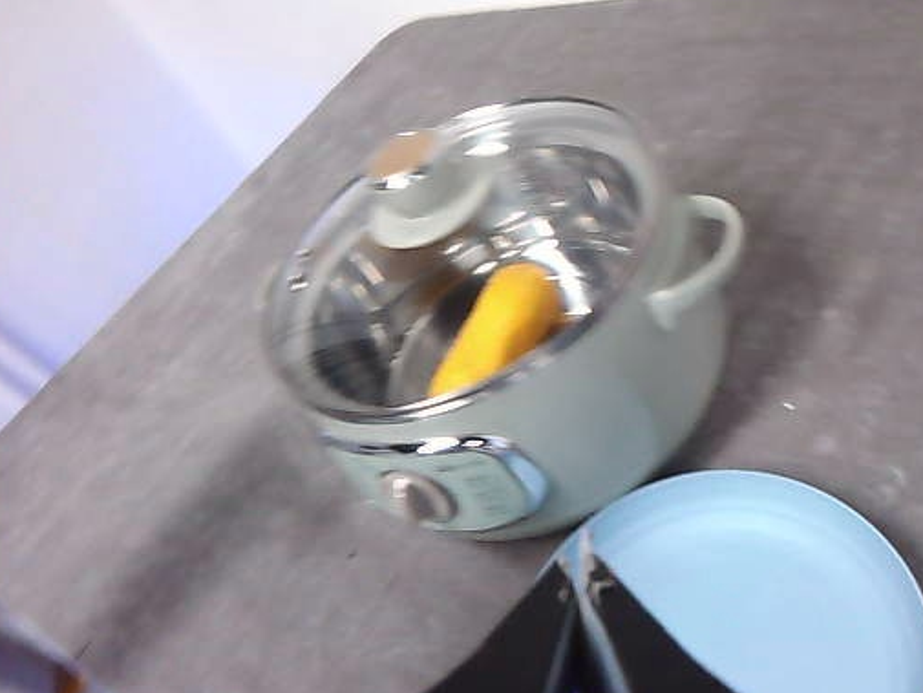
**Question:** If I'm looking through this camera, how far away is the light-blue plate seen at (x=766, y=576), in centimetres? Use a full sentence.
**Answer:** From where the picture was taken, the light-blue plate seen at (x=766, y=576) is about 41.0 cm away.

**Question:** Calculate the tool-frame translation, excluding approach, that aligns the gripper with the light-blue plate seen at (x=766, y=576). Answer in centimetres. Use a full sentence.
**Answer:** In the end effector's frame, pointing the fingers straight at the light-blue plate seen at (x=766, y=576) calls for a shift of 9.4 cm to the right and 14.9 cm down.

